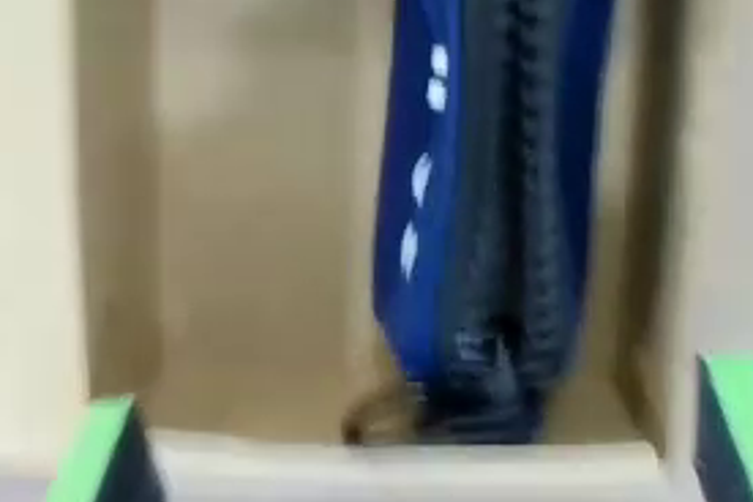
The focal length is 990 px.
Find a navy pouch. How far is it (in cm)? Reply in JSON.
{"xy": [503, 83], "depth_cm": 26.3}
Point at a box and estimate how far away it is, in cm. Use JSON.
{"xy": [246, 58], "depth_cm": 35.3}
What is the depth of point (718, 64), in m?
0.280
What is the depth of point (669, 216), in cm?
31.0
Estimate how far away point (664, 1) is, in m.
0.329
